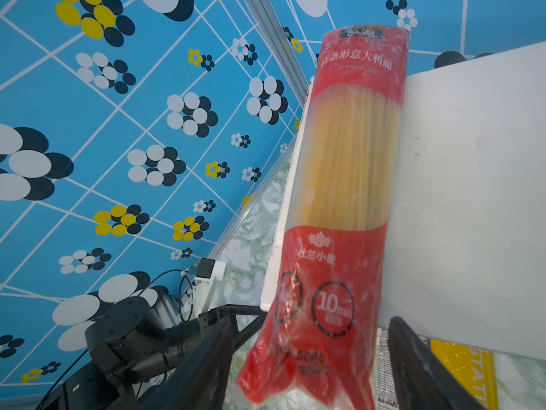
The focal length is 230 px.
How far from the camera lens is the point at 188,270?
0.744 meters

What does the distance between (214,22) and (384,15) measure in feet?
1.189

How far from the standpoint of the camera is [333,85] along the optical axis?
16.9 cm

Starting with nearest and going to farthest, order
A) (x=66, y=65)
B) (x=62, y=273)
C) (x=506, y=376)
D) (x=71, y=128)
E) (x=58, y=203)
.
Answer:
1. (x=506, y=376)
2. (x=66, y=65)
3. (x=71, y=128)
4. (x=58, y=203)
5. (x=62, y=273)

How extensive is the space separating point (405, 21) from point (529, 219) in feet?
1.345

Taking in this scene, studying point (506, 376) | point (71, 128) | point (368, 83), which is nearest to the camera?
point (368, 83)

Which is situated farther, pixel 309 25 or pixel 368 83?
pixel 309 25

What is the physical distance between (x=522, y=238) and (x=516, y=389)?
355 mm

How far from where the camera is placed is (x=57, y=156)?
48.2 cm

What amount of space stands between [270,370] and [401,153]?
154mm

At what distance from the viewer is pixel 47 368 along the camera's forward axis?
0.636m

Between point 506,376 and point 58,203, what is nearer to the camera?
point 506,376

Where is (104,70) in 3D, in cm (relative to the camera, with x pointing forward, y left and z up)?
(46.6, 29.9, 22.9)

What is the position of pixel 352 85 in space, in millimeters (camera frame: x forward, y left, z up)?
(164, -61, 85)

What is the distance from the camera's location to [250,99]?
0.649 meters

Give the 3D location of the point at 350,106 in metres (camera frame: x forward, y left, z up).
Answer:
(0.157, -0.057, 0.066)

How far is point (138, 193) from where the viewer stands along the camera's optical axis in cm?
58.5

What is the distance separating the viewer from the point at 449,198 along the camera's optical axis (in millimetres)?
130

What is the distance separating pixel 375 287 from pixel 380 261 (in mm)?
15

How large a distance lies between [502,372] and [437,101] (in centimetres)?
39.3

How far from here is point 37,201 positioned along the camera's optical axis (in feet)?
1.625

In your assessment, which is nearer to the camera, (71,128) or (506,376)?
(506,376)

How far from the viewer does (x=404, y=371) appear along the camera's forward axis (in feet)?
0.250
